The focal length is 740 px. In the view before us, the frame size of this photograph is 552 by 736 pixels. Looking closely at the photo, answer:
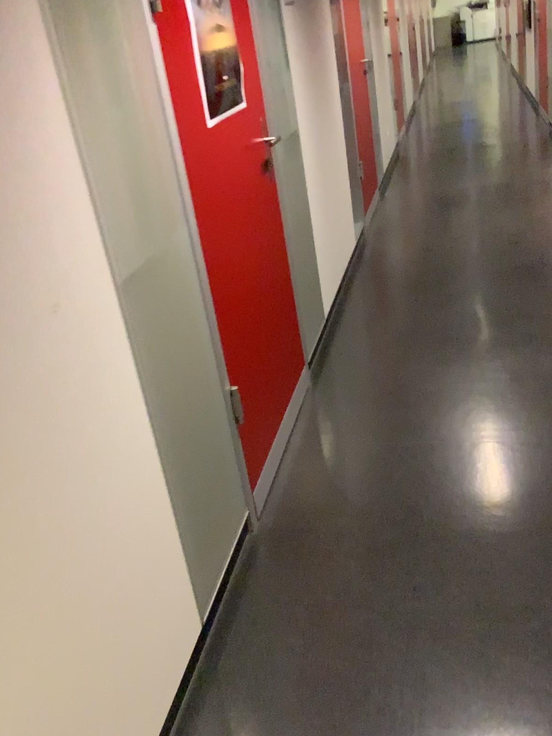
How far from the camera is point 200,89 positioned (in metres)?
2.08

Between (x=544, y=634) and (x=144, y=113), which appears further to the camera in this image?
(x=544, y=634)

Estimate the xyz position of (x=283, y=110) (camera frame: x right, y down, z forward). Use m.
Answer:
(0.03, -1.06, 3.02)

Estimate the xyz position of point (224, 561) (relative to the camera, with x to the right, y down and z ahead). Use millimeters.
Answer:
(-149, 560, 2148)

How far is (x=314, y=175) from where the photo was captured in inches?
142

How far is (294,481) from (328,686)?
88 centimetres

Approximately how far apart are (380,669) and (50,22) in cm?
157

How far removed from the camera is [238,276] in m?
2.40

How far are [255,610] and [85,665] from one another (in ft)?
2.48

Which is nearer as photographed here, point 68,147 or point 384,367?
point 68,147

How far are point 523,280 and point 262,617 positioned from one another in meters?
2.63

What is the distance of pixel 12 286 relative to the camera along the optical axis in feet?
3.84

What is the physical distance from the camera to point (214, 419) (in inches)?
84.0

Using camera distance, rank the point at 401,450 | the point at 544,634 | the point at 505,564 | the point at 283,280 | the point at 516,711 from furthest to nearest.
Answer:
the point at 283,280 > the point at 401,450 > the point at 505,564 > the point at 544,634 > the point at 516,711

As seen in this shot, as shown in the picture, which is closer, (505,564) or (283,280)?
(505,564)

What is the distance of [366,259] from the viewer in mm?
4802

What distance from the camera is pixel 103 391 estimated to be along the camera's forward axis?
57.3 inches

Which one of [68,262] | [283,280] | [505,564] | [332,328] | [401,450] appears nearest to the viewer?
[68,262]

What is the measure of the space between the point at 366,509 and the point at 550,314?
166cm

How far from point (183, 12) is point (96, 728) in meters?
1.71

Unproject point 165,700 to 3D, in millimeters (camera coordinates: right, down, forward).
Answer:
(-250, 750, 1681)

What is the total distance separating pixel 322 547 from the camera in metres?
2.23

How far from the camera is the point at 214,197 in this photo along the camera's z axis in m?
2.18
